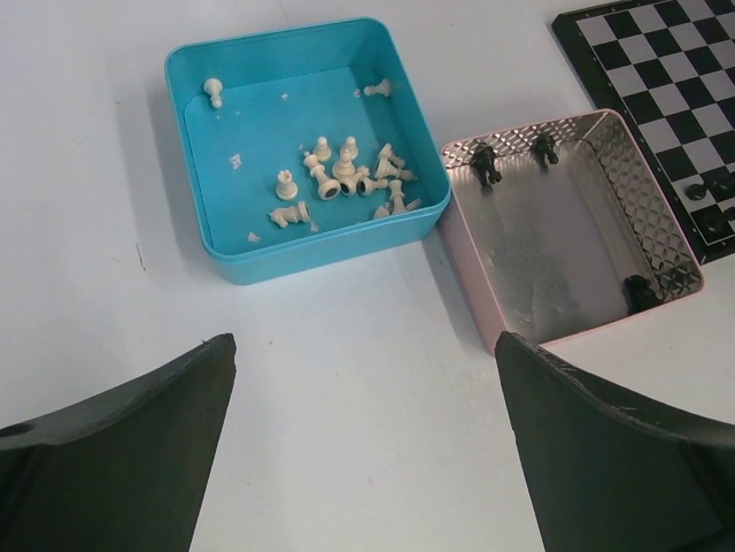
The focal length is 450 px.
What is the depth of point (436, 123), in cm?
41.3
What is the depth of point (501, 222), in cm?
38.7
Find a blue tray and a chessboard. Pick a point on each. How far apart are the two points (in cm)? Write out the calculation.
Blue tray: pixel (294, 81), depth ≈ 40.8 cm
Chessboard: pixel (651, 60), depth ≈ 44.6 cm
Gap in the image plane ≈ 35.4 cm
Depth gap = 44.6 − 40.8 = 3.8 cm
Total distance = √(gap in the image plane² + depth gap²) = √(35.4² + 3.8²) = 35.6 cm
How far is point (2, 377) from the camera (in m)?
0.311
